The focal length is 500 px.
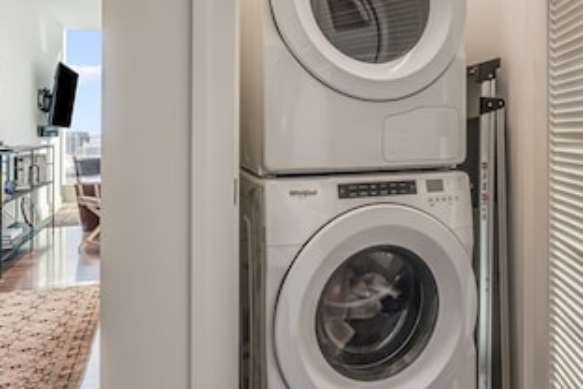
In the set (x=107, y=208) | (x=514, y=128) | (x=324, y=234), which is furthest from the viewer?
(x=514, y=128)

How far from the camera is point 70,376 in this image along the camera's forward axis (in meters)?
2.49

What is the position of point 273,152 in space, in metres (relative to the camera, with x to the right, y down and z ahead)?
(-0.03, -0.11, 1.31)

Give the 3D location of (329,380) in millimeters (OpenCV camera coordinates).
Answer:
(116, 476, 1388)

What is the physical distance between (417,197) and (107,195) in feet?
2.52

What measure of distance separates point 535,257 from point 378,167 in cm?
48

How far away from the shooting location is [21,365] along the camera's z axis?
263cm

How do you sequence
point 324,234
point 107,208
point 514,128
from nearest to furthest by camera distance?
point 107,208 < point 324,234 < point 514,128

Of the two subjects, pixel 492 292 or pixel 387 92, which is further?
pixel 492 292

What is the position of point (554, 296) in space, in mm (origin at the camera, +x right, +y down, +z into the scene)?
(643, 248, 1167)

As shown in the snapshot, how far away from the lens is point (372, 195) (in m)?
1.35

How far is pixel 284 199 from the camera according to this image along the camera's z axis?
4.27ft

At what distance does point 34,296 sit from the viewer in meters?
3.70

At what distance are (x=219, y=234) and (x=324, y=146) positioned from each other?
0.38 m

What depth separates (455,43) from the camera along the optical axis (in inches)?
53.5

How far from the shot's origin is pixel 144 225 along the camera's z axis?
109cm

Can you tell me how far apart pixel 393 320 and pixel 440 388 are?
224 mm

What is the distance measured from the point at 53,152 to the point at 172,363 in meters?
6.67

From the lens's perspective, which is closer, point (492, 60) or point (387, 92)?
point (387, 92)

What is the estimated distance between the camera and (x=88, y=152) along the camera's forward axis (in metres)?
8.07

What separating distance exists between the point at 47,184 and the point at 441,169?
577 cm

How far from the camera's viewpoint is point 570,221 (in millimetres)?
1069
